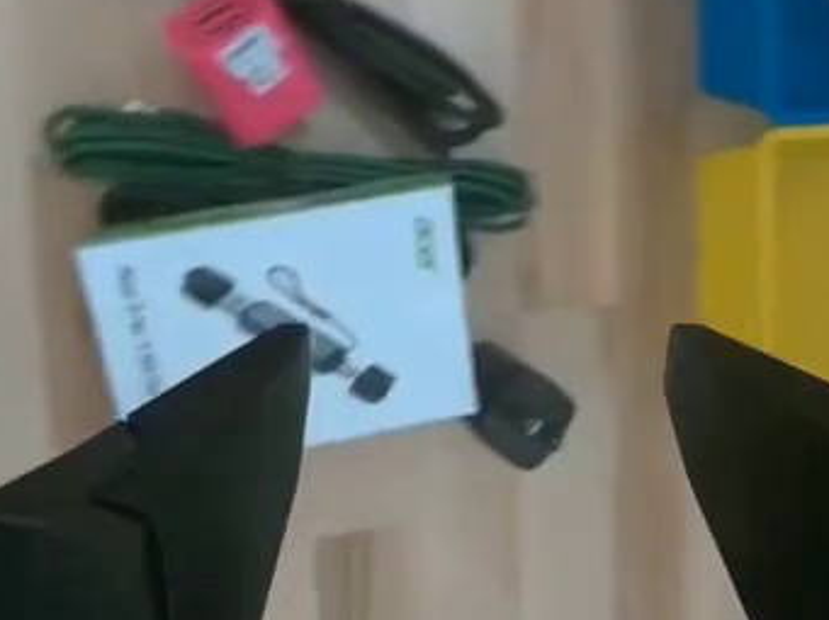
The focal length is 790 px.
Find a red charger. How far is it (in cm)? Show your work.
Position in the image: (232, 40)
Endpoints: (205, 90), (292, 32)
Apparent size = sqrt((292 - 205)**2 + (90 - 32)**2) = 105 px
Actual size ~ 3.2 cm
Depth = focal length * actual size / apparent size = 790 * 3.2 / 105 = 24.1 cm
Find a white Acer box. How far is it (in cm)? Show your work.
Position in the image: (334, 261)
Endpoints: (100, 354), (462, 294)
Apparent size = sqrt((462 - 100)**2 + (354 - 294)**2) = 367 px
Actual size ~ 11.6 cm
Depth = focal length * actual size / apparent size = 790 * 11.6 / 367 = 25.0 cm
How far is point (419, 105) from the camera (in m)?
0.278
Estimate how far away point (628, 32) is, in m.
0.326
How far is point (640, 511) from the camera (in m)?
0.353
